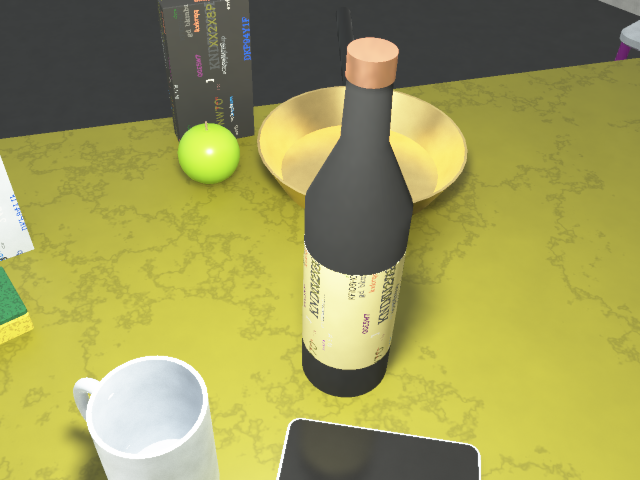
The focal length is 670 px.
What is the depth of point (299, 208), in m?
0.746
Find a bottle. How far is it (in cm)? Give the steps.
Location: (356, 235)
Edge pixels: (305, 215), (410, 219)
Size in the image = √((410 − 305)² + (219 − 215)²) = 105 px
Actual size ≈ 7.1 cm
Depth = focal length × actual size / size in the image = 670 × 7.1 / 105 = 45.3 cm
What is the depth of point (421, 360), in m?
0.599
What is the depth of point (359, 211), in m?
0.435
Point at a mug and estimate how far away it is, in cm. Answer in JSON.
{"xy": [150, 421], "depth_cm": 50.7}
